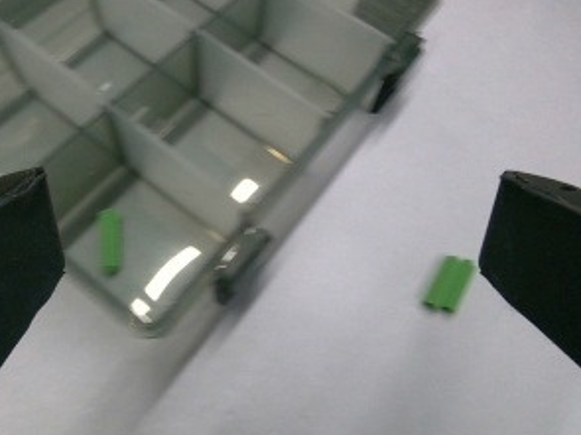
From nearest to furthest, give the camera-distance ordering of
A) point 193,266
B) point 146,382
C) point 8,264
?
point 8,264, point 146,382, point 193,266

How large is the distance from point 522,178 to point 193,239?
0.123m

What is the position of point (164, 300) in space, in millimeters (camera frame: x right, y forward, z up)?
(-49, 161, -32)

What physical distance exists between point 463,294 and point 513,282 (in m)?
0.106

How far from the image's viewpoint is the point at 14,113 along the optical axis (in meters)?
0.179

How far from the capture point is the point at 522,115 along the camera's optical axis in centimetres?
23.3

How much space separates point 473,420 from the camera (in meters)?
0.166

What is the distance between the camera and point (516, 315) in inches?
7.37

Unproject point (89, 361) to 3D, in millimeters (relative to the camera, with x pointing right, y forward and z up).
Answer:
(-73, 147, -52)

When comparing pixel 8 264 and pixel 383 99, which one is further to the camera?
pixel 383 99

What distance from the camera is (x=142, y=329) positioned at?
11.9 cm

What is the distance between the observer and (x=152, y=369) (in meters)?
0.151

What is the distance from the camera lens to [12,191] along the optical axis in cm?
6.7

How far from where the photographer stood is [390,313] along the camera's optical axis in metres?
0.176

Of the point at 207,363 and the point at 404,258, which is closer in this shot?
the point at 207,363

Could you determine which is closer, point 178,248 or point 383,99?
point 178,248

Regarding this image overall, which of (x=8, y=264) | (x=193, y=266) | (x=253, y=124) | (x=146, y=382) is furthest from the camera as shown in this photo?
(x=253, y=124)

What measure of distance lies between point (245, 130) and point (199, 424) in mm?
124

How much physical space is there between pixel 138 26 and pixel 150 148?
0.074m

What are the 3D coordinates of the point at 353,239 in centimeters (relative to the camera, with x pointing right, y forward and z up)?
(2.6, 18.6, -0.9)

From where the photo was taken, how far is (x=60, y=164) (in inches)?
5.47

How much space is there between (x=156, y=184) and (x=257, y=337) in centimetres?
7.5

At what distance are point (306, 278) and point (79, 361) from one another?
3.59 inches
